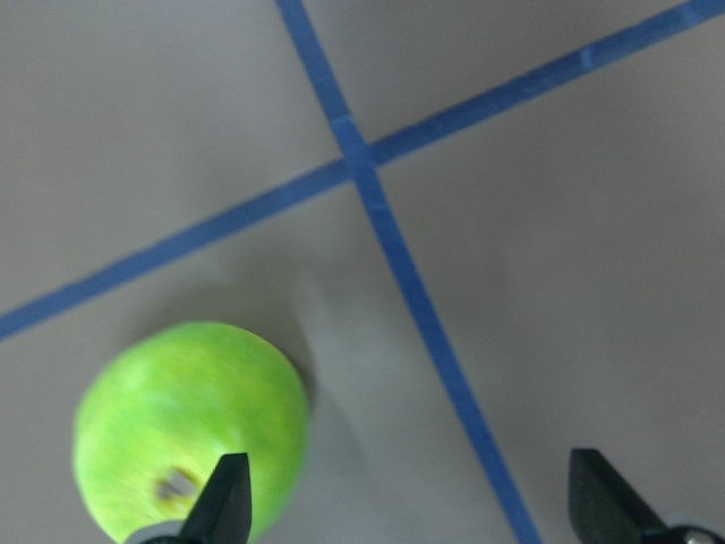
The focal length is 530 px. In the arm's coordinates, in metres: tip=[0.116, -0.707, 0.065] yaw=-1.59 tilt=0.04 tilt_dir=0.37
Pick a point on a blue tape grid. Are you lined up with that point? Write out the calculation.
Blue tape grid: at (360, 159)
Where the gripper would land: (398, 396)
Offset right in the picture: about -0.013 m
Offset up in the picture: about 0.101 m
Picture right, in the arm's axes = (cos(yaw), sin(yaw)) = (cos(-1.59), sin(-1.59)) = (-0.019, -1.000)
Picture up, in the arm's axes = (-sin(yaw), cos(yaw)) = (1.000, -0.019)
Move = offset right * picture right + offset up * picture up = -0.013 * (-0.019, -1.000) + 0.101 * (1.000, -0.019) = (0.101, 0.011) m
New position = tip + move = (0.116, -0.707) + (0.101, 0.011) = (0.217, -0.696) m
Length of the move = sqrt(0.101^2 + 0.011^2) = 0.102 m
Lined up (within 0.02 m)? 0.102 >= 0.02, so no
